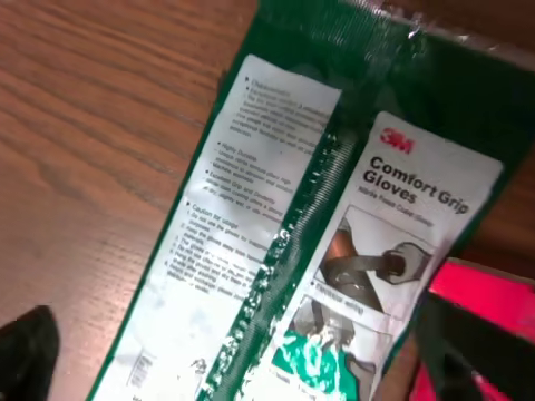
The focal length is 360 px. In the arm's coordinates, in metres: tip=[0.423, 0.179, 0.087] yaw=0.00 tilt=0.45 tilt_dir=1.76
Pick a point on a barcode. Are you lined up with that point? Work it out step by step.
Barcode: pixel (145, 361)
Where the gripper would land: (242, 273)
Error right in the image ≈ -0.051 m
Error up in the image ≈ -0.049 m
Image right, in the arm's axes = (cos(yaw), sin(yaw)) = (cos(0.00), sin(0.00)) = (1.000, 0.000)
Image up, in the arm's axes = (-sin(yaw), cos(yaw)) = (0.000, 1.000)
Move = error right × image right + error up × image up = -0.051 × (1.000, 0.000) + (-0.049) × (0.000, 1.000) = (-0.051, -0.049) m
New position = tip + move = (0.423, 0.179) + (-0.051, -0.049) = (0.372, 0.130) m
Length of the move = √((-0.051)² + (-0.049)²) = 0.071 m
Lined up (within 0.02 m)? 0.071 ≥ 0.02, so no
